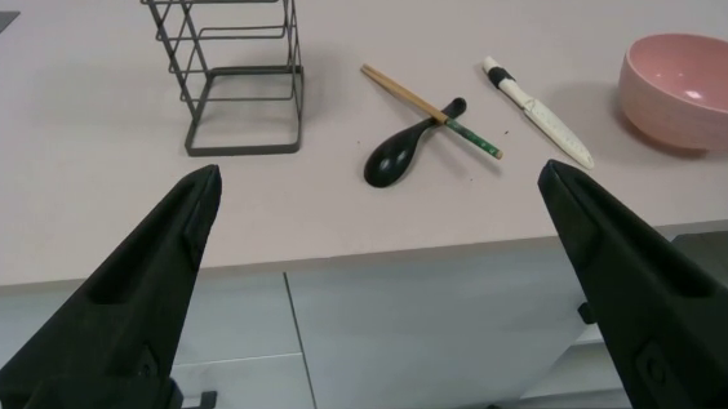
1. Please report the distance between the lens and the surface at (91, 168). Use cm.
Approx. 40.9 cm
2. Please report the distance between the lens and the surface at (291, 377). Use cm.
Approx. 56.0 cm
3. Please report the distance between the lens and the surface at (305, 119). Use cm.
Approx. 46.4 cm
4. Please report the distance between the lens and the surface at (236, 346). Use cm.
Approx. 46.9 cm
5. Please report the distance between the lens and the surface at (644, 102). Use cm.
Approx. 41.0 cm
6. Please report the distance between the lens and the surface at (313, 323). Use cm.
Approx. 44.5 cm
